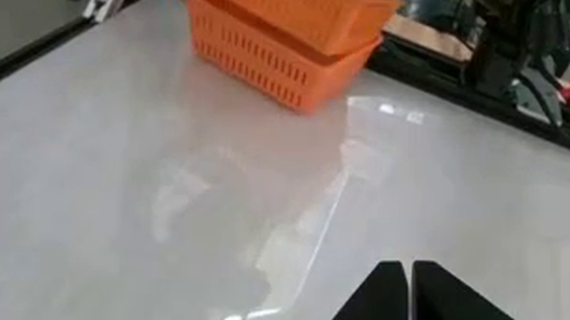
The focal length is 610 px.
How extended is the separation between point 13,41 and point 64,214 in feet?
5.891

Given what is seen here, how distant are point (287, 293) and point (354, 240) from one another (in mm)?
72

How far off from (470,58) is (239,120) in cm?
27.0

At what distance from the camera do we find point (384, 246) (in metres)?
0.415

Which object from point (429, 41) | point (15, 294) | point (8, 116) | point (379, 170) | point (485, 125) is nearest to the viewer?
point (15, 294)

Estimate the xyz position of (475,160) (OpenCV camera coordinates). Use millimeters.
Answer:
(173, 1, 533)

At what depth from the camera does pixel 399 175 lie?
48.7 centimetres

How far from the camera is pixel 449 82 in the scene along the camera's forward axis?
0.613 m

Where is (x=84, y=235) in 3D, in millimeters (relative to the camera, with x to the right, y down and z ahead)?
(-114, 44, 367)

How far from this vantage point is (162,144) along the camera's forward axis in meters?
0.452

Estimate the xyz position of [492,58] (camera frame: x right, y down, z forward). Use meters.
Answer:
(0.208, -0.102, 0.593)

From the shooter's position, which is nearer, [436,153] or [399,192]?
[399,192]

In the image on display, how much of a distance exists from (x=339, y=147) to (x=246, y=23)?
12.5 centimetres

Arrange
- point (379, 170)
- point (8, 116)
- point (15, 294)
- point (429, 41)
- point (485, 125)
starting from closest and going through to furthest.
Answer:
point (15, 294) < point (8, 116) < point (379, 170) < point (485, 125) < point (429, 41)

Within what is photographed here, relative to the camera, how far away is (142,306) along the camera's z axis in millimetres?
334

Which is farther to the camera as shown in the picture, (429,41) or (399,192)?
(429,41)

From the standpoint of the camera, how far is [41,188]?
38.9 cm

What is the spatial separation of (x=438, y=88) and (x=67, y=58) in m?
0.344

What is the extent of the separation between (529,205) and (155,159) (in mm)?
306

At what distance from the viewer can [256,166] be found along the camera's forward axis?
45.6 cm

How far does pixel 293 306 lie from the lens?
1.165ft

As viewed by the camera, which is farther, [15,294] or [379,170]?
[379,170]

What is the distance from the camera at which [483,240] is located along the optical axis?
443 millimetres
